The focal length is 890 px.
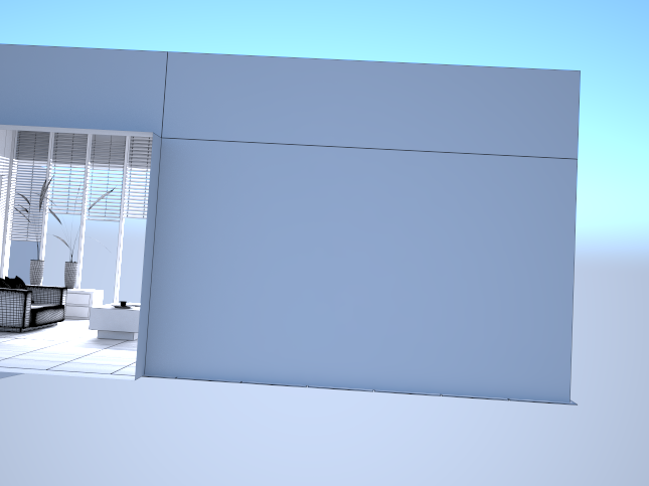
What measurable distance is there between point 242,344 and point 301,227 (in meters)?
1.21

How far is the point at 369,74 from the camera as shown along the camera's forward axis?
8.30 meters

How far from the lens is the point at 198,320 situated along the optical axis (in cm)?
830

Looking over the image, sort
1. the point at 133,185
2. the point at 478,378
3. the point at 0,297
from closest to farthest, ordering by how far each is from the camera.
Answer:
the point at 478,378 < the point at 0,297 < the point at 133,185

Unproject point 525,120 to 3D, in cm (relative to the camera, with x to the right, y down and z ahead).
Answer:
(188, -114, 824)

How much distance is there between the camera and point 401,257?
8257mm

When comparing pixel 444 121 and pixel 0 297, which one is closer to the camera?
pixel 444 121

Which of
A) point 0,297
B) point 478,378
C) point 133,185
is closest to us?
point 478,378

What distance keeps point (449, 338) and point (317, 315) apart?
1.23m

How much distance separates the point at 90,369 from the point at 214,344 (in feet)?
4.03

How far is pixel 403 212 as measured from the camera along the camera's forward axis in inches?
325

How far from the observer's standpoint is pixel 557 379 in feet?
26.9

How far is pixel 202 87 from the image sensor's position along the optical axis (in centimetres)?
835

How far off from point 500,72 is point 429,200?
138cm

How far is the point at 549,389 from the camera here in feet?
26.9

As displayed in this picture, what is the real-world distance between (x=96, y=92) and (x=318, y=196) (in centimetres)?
236

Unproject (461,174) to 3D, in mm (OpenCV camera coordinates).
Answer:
(1274, -637, 8253)

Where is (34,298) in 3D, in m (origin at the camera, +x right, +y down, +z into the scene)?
(-4.13, 0.79, 12.67)

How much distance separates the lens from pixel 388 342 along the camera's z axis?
27.0 ft

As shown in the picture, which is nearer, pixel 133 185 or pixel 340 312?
pixel 340 312

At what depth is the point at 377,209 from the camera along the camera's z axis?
27.1 ft

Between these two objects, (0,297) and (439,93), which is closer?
(439,93)

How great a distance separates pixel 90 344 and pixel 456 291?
184 inches
